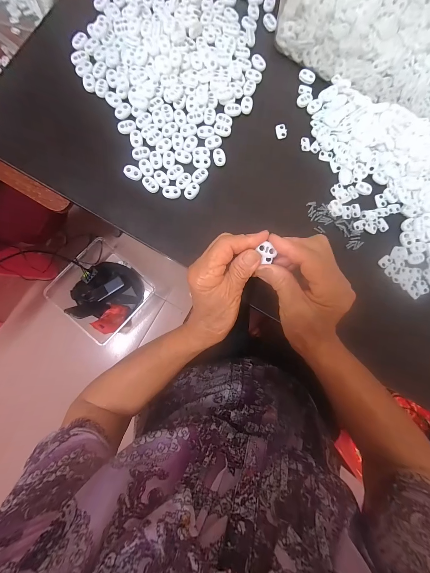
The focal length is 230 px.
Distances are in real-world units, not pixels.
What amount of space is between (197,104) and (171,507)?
1.403ft

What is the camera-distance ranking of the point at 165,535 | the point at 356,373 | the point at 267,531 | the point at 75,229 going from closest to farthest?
the point at 165,535 → the point at 267,531 → the point at 356,373 → the point at 75,229

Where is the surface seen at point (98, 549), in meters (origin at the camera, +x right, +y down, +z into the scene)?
(-0.081, 0.182, 0.162)

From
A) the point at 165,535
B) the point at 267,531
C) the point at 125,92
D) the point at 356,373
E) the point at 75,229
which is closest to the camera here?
the point at 165,535

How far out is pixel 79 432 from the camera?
0.805ft

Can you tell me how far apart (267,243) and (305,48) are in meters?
0.291

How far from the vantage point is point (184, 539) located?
160 millimetres

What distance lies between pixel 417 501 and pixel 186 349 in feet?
0.833

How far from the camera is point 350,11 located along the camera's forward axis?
293 millimetres

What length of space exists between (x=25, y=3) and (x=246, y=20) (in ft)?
1.849

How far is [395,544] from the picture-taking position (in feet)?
0.617

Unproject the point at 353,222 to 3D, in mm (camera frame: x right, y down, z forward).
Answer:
(186, -87, 314)

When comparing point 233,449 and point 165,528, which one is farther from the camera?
point 233,449

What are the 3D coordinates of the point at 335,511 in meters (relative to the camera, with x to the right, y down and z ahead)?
(0.112, 0.209, 0.216)

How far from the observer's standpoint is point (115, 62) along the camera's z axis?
29.8cm

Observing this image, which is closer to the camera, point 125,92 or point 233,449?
point 233,449

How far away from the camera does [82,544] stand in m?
0.162

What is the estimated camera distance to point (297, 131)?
12.53 inches

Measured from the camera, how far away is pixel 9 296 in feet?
3.427

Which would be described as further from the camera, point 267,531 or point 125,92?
point 125,92

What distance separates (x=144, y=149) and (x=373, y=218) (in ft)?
1.032

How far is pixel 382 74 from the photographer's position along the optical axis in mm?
320

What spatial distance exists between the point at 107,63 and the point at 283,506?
1.726 feet
